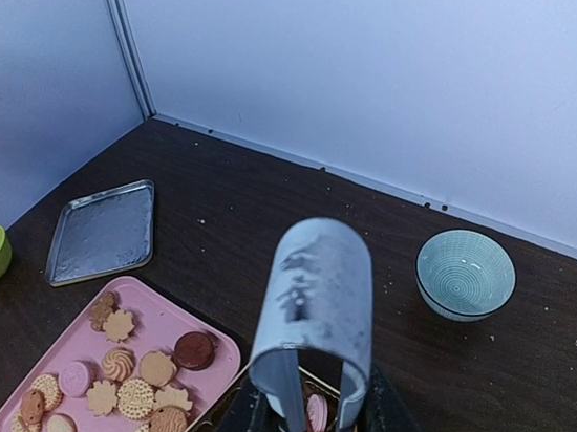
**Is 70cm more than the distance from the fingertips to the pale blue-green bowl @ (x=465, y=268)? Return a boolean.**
True

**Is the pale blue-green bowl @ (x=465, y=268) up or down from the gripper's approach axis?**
Down.

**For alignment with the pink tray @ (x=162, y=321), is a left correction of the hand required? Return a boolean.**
True

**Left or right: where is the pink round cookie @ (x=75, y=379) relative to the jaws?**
Left.

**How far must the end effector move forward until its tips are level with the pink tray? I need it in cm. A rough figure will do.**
Around 22cm.

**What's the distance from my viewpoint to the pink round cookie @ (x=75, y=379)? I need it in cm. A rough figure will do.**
Around 30cm.

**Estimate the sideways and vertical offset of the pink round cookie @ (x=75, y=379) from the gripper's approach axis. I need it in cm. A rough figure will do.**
27cm to the left / 23cm down.

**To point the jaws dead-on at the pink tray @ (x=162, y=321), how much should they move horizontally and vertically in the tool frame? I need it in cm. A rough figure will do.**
18cm to the left / 21cm down.

